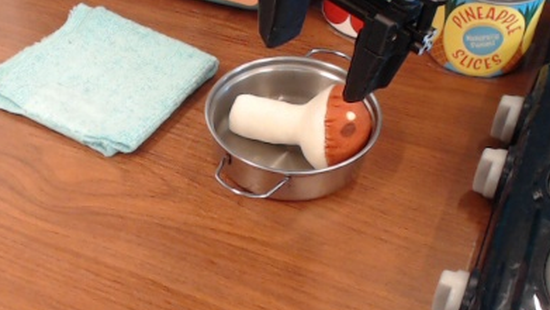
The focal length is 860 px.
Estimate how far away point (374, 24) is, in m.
0.38
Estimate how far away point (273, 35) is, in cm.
43.4
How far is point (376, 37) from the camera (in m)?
0.38
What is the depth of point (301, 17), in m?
0.44
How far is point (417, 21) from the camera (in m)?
0.37
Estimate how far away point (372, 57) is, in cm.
38.6
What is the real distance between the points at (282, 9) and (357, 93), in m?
0.06
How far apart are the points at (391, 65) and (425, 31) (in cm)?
3.7
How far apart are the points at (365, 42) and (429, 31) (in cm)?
2.9
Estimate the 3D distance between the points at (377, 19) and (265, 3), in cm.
6.9
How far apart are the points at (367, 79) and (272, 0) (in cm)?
6.4
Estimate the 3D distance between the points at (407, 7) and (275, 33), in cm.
8.0
